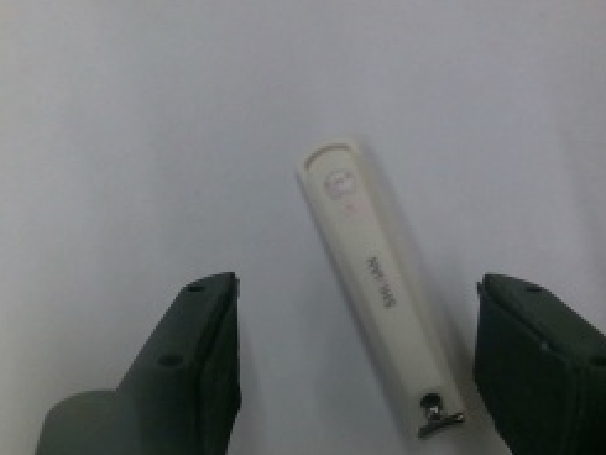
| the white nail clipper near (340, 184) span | 7.0 centimetres. |
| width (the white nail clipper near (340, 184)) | 1.4 centimetres. |
